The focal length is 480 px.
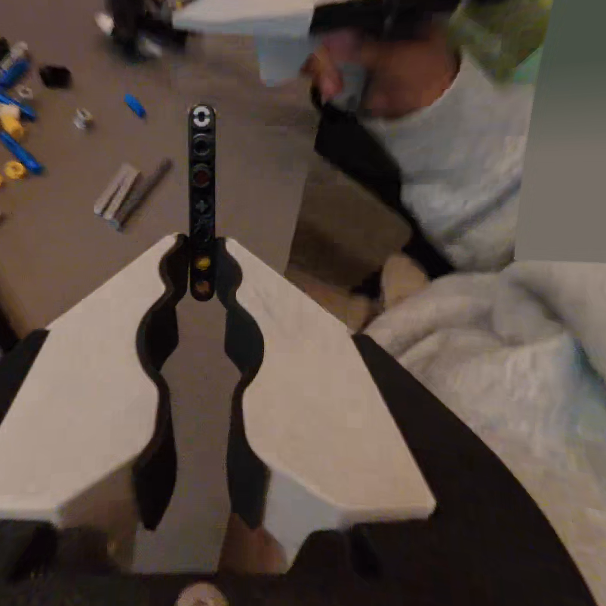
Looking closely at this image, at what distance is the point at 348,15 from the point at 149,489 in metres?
0.23

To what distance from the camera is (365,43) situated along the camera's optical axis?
10.50 inches

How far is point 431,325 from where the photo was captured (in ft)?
0.97

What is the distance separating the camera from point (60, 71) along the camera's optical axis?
23.2 centimetres

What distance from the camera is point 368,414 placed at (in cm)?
8.2

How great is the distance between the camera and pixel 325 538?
6.3cm

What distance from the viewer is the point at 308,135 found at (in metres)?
0.36

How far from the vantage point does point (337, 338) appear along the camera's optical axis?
0.319 feet

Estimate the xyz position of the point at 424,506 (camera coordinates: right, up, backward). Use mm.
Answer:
(15, -27, -70)

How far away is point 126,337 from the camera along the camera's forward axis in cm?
8.9

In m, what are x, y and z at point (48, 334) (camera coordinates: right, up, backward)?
(-0.050, -0.006, -0.086)

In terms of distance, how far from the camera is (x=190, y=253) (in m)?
0.13

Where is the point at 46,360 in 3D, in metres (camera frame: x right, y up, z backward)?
(-0.047, -0.011, -0.081)
